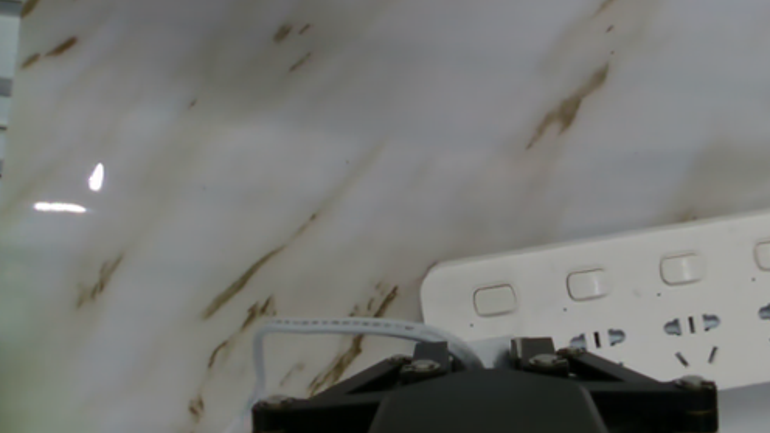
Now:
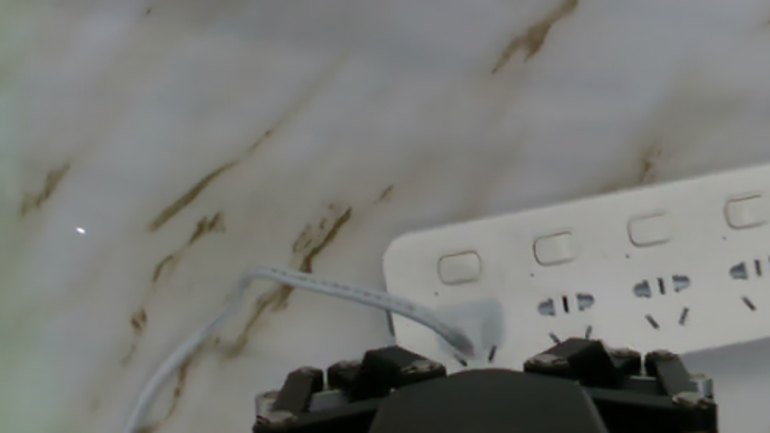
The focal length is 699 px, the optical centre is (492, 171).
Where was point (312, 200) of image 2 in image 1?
[359, 280]
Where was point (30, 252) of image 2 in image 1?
[86, 344]
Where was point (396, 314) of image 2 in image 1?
hidden
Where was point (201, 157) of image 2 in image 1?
[249, 243]
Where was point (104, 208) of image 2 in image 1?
[157, 298]
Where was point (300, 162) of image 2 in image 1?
[345, 243]
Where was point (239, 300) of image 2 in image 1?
[292, 381]
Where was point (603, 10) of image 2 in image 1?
[631, 82]
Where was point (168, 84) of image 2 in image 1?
[215, 174]
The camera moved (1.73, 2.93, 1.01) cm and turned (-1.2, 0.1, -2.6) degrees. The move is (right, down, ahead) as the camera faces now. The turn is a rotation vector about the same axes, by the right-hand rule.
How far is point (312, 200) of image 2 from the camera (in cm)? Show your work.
Same point in image 1: (359, 280)
Lens distortion: small
With the camera's turn undone = (359, 280) rotated by (1.2, -0.1, 2.6) degrees = (354, 259)
Parallax in y = 259 - 200 = 59 px
Pixels from centre = 259 - 171 = 88 px
Depth = (focal length * move down - pixels from centre * move ahead) / parallax = (699 * 2.93 - 88 * 1.01) / 59 = (2048.07 - 88.88) / 59 = 1959.19 / 59 = 33.2 cm
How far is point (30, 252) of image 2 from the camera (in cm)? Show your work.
Same point in image 1: (86, 344)
Lens distortion: small
With the camera's turn undone = (86, 344) rotated by (1.2, -0.1, 2.6) degrees = (79, 310)
Parallax in y = 310 - 252 = 58 px
Pixels from centre = 310 - 171 = 139 px
Depth = (focal length * move down - pixels from centre * move ahead) / parallax = (699 * 2.93 - 139 * 1.01) / 58 = (2048.07 - 140.39) / 58 = 1907.68 / 58 = 32.9 cm
